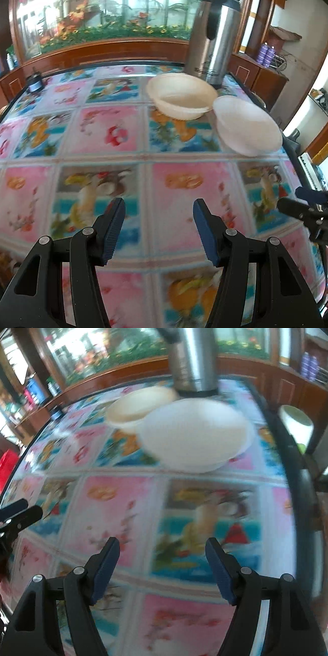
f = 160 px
The camera is separated from the patterned table seen at [115, 131] by 0.261 meters.
The cabinet seen at [100, 50] is at a depth of 0.831 meters.
The point at [116, 271] sits 0.143 meters from the camera.
The Euclidean distance from the point at [108, 130] to the cream bowl seen at [180, 94] measures 0.192 meters.
The scene depth at the cream bowl seen at [180, 94] is 0.342 meters.
The distance from the camera to the steel flask seen at [221, 43] is 0.284 meters.
For the point at [146, 109] versus the point at [120, 242], the deeper object is the point at [146, 109].
The camera sees the point at [108, 130] at a depth of 0.260 meters.
